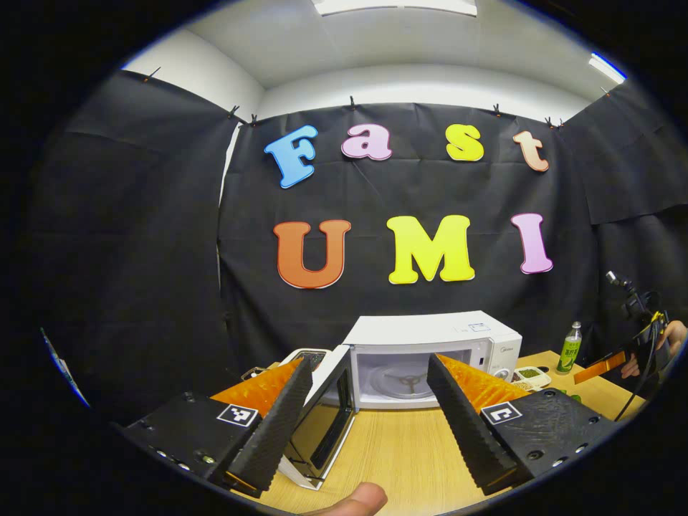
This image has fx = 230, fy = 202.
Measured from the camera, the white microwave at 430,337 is 45.9 cm away.
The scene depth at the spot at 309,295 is 87.0 cm.
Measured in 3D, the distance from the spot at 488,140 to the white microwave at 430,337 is 104.5 cm.
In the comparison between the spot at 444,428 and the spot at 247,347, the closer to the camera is the spot at 444,428.
